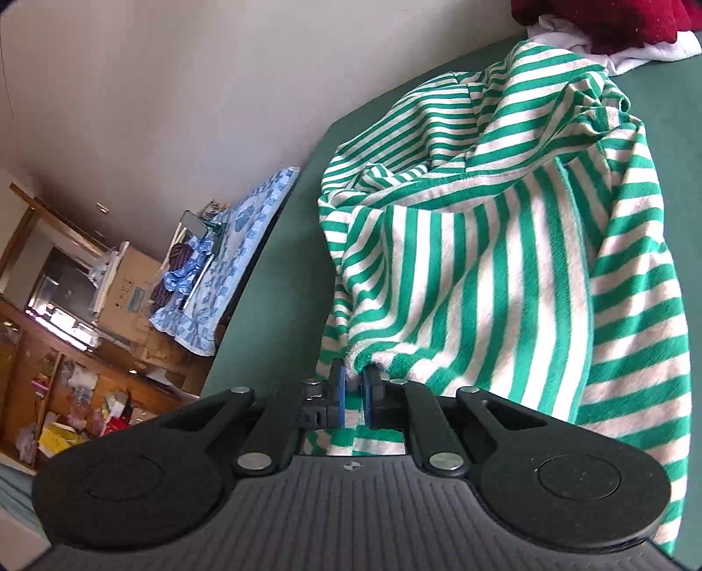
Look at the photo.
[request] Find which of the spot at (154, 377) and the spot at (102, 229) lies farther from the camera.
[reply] It's the spot at (154, 377).
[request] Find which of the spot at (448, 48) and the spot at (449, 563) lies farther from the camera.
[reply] It's the spot at (448, 48).
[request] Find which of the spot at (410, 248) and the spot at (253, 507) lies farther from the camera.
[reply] It's the spot at (410, 248).
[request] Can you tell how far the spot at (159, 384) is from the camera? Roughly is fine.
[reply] 2129 millimeters, roughly.
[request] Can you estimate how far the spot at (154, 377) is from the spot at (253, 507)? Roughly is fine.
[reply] ~2763 millimeters
